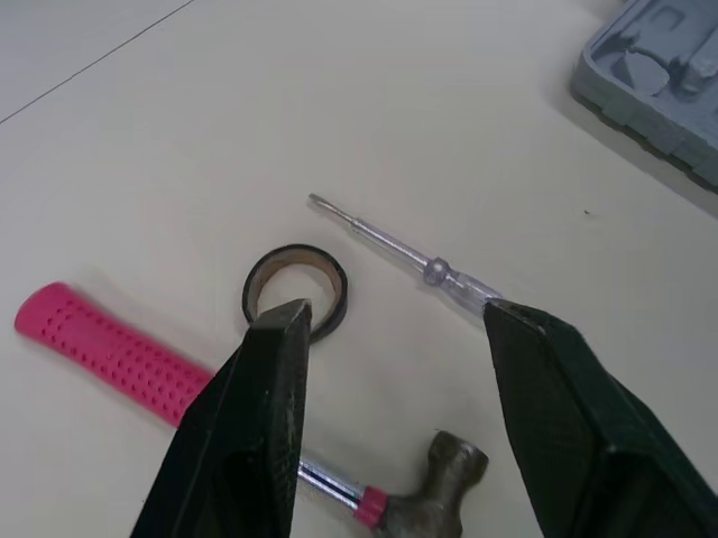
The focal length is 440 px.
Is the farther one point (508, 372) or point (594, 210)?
point (594, 210)

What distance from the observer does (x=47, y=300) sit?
0.564 feet

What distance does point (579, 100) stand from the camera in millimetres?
229

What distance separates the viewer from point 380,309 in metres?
0.184

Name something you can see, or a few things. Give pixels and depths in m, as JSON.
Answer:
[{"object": "tape roll", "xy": [296, 289], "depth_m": 0.186}]

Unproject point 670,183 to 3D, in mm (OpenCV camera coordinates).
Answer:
(151, -42, 213)

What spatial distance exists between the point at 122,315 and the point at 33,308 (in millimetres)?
32

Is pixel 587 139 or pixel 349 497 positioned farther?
pixel 587 139

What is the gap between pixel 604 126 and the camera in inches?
8.80

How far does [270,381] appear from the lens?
0.224 ft

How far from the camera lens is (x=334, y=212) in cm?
20.0

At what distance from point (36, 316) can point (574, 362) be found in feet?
0.623

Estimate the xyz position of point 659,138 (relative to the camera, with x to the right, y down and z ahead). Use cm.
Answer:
(14.6, -6.5, 21.4)

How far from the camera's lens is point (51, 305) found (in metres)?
0.171

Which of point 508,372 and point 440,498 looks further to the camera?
point 440,498

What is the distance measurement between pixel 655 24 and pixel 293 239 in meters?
0.230

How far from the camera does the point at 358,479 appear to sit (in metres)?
0.159

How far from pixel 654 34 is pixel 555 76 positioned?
0.192ft
